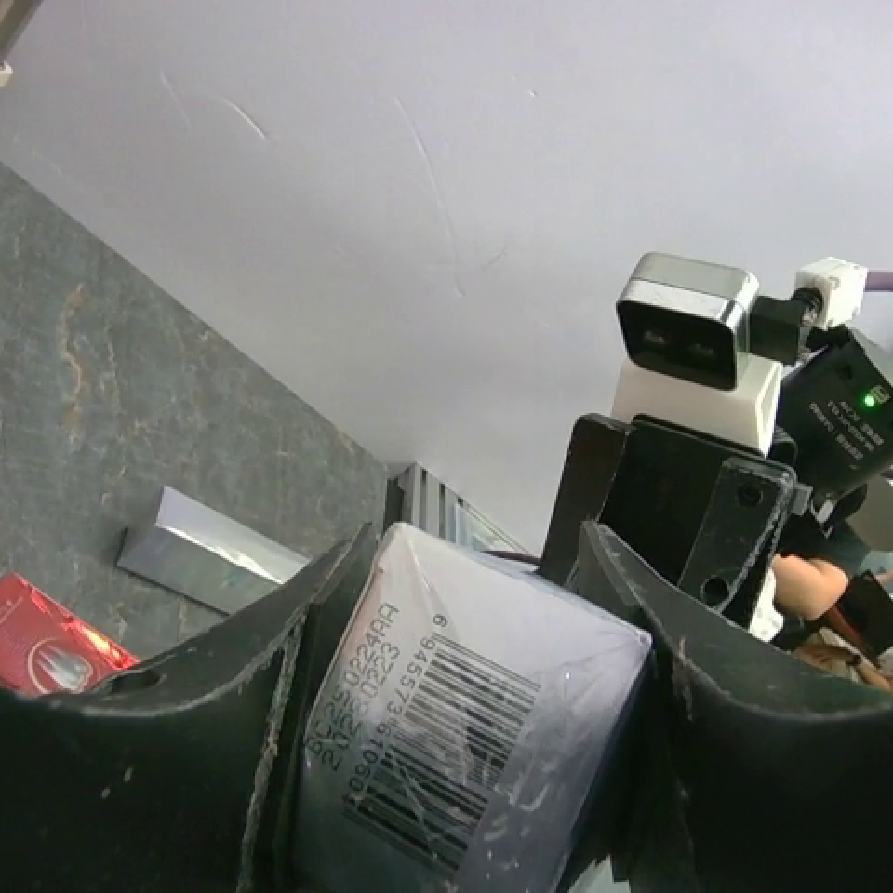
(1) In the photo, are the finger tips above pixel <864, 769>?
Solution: yes
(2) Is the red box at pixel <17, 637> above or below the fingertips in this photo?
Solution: below
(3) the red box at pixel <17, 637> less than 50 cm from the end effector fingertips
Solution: yes
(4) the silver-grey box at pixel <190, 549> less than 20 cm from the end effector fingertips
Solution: no
